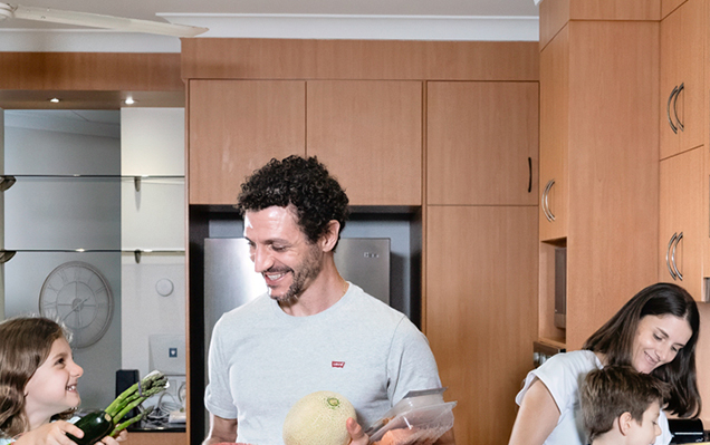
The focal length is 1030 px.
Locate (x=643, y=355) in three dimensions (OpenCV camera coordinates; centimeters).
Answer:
(71, 33, 252)

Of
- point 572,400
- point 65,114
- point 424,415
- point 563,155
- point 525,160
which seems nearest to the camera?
point 424,415

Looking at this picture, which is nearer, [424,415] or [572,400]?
[424,415]

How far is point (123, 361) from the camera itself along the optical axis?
4.64 metres

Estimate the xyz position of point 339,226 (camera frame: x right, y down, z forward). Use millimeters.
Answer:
(-28, 9, 1943)

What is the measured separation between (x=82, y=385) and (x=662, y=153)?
3382mm

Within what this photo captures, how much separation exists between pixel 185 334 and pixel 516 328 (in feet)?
4.48

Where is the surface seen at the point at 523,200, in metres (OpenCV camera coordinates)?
(0.69, -0.09, 4.25)

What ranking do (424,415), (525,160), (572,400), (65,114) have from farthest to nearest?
(65,114) > (525,160) > (572,400) > (424,415)

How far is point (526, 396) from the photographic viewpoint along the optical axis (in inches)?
98.6

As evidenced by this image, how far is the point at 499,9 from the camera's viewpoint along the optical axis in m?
4.08

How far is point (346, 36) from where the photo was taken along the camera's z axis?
426cm

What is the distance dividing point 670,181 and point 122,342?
8.76ft

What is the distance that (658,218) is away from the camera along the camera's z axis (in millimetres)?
3198

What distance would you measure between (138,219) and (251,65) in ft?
3.17

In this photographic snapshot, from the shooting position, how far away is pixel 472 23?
14.0ft

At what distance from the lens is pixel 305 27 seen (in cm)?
423

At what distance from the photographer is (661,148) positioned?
3184 millimetres

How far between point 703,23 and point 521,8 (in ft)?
4.26

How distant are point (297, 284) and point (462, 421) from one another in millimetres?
2473

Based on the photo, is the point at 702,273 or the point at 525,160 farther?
the point at 525,160

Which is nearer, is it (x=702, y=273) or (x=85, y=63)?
(x=702, y=273)

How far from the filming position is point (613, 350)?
2.56 metres
